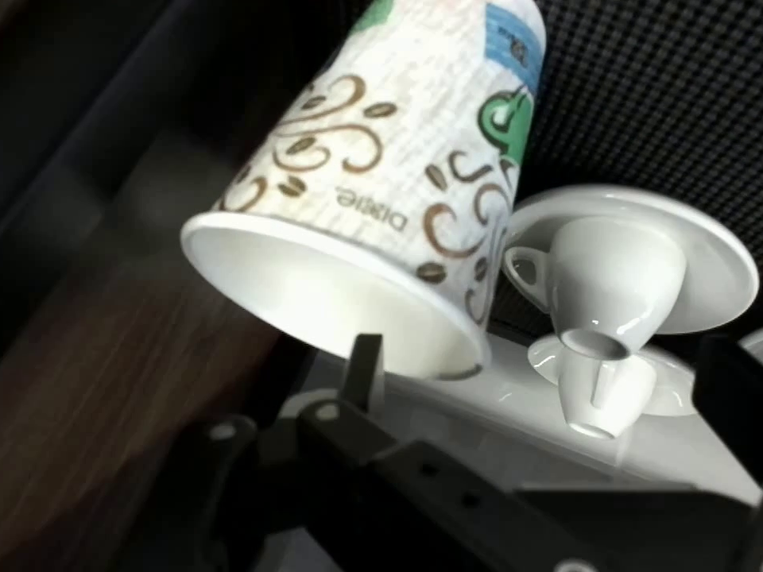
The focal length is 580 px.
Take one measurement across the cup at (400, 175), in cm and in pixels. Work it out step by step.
True size ≈ 7.2 cm
Endpoints: (257, 150), (515, 196)
Size in pixels = √((515 − 257)² + (196 − 150)²) = 262 px
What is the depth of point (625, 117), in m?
0.21
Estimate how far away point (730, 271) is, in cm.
24.6
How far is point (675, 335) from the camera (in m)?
0.34
